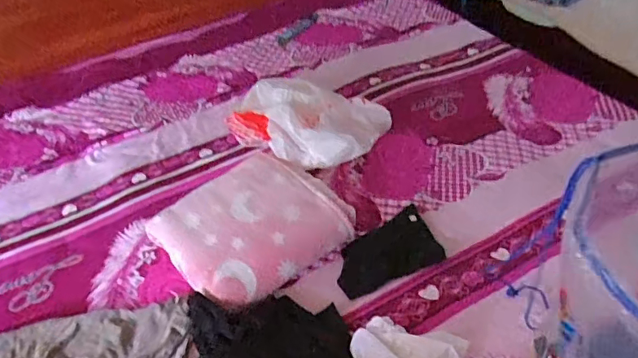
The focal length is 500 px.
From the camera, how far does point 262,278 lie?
3.382 feet

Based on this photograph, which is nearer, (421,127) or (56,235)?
(56,235)

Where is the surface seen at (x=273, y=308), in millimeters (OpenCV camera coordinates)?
(-93, 261, 1004)

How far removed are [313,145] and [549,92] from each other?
0.779 m

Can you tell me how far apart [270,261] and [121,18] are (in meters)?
1.446

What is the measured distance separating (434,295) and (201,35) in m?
1.468

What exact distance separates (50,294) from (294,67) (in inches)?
42.07

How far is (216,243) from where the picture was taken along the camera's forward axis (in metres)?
1.024

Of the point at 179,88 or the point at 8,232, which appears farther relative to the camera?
the point at 179,88

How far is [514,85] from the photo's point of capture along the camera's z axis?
154.5 centimetres

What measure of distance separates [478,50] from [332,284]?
1044 mm

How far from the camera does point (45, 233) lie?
4.219 feet

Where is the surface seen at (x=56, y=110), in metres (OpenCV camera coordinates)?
(-0.881, -0.231, 1.674)

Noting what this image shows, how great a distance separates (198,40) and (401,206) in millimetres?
1249

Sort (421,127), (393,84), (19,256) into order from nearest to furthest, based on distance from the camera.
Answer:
(19,256), (421,127), (393,84)

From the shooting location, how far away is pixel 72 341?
102.0 cm

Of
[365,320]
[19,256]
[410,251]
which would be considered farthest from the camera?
[19,256]

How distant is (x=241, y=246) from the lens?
1.033 meters

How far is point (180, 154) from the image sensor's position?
4.701 feet

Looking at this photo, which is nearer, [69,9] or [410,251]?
[410,251]

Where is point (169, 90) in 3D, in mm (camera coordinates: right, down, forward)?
(-508, -300, 1696)

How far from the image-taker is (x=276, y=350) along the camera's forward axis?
3.061 feet

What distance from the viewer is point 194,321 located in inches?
38.46
